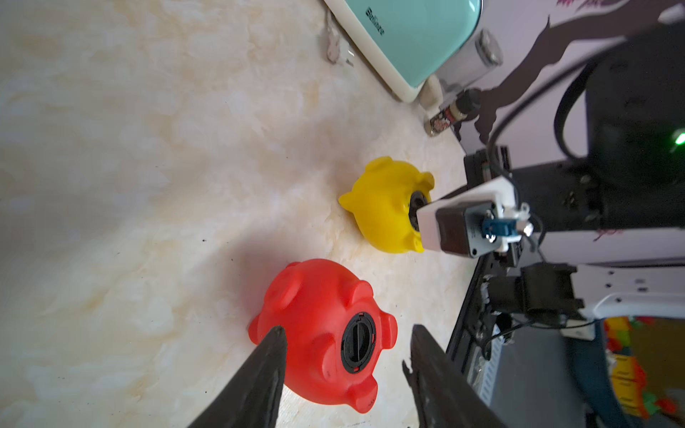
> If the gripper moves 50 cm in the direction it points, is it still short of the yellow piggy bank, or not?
No
